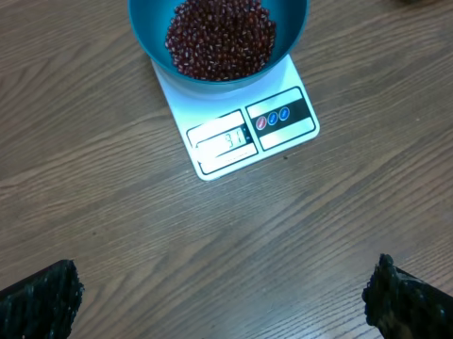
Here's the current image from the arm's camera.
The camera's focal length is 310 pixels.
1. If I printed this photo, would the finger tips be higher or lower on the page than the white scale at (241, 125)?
Lower.
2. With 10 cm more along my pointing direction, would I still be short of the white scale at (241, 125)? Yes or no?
Yes.
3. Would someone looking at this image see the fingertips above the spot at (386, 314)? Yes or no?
Yes.
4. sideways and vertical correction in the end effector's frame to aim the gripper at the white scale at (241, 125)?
0.5 in right and 1.4 in down.
